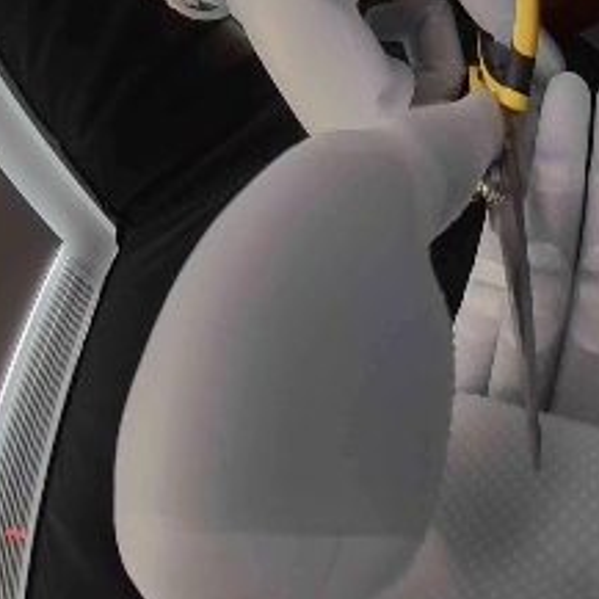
In camera coordinates, the spot at (86, 219) has a depth of one hundred fifty centimetres.
The estimated depth of the spot at (81, 224) from the camera is one hundred forty-seven centimetres.
The distance of the spot at (155, 271) from the spot at (81, 224) is about forty-eight centimetres.
Of the spot at (136, 338) and the spot at (136, 230), the camera is closer to the spot at (136, 338).
In this image, the depth of the spot at (155, 271) is roughly one hundred thirty centimetres.
